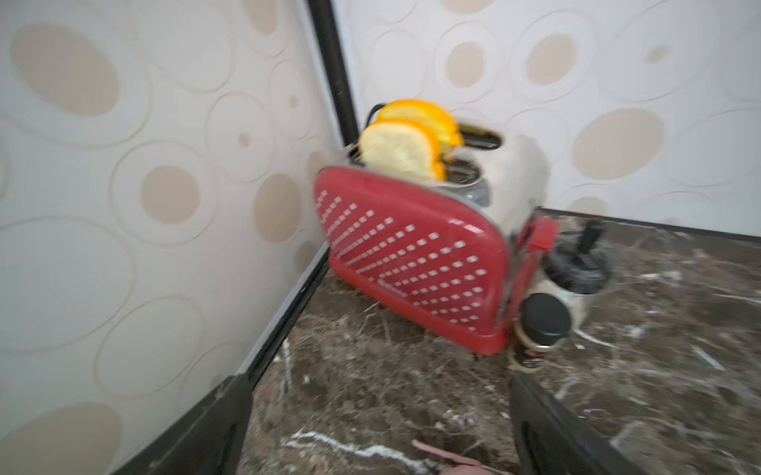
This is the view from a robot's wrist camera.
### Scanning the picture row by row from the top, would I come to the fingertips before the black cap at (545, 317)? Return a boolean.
False

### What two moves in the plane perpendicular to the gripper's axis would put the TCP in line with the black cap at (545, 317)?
14.9 centimetres to the right, 7.8 centimetres down

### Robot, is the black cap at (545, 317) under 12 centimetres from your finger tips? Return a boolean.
False

